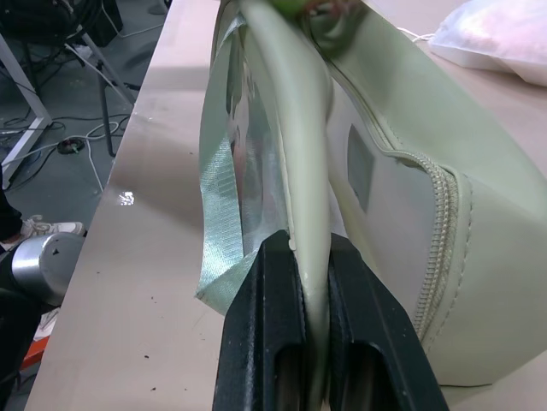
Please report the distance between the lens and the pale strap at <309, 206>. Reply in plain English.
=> The camera is separated from the pale strap at <309, 206> by 7.6 cm.
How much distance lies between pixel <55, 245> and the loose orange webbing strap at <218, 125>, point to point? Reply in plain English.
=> I can't spot any loose orange webbing strap.
